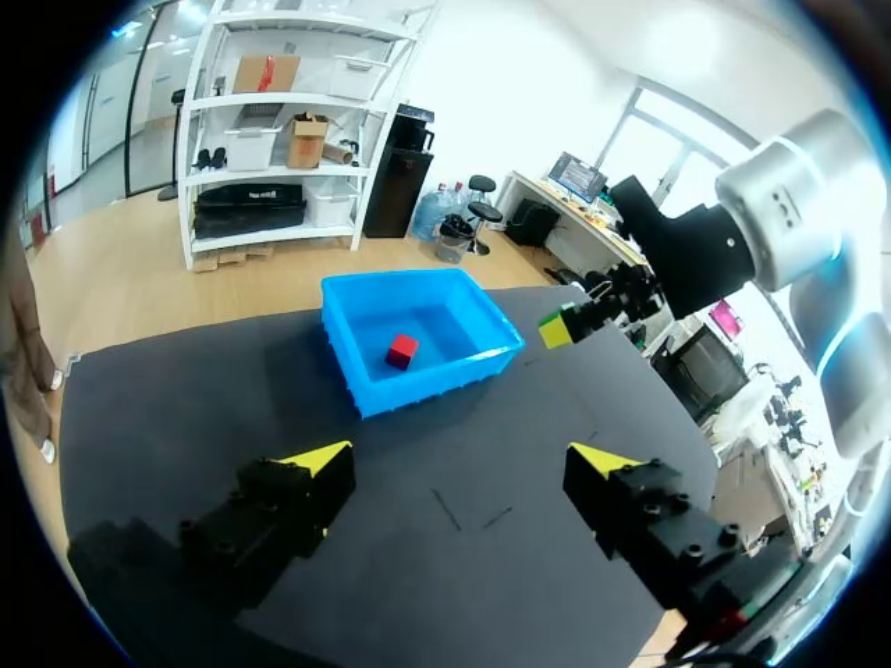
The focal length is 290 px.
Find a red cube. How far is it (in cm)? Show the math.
Position in the image: (401, 351)
Opposite edges: (394, 367), (409, 337)
Size in pixels = √((409 - 394)² + (367 - 337)²) = 34 px
True size ≈ 4.2 cm
Distance = focal length · true size / size in pixels = 290 · 4.2 / 34 = 35.8 cm
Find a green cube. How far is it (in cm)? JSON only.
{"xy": [557, 329], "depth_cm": 21.8}
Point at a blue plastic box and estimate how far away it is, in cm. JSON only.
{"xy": [418, 393], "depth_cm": 32.5}
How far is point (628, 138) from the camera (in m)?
2.49
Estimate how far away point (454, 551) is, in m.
0.23
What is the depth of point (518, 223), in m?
2.77
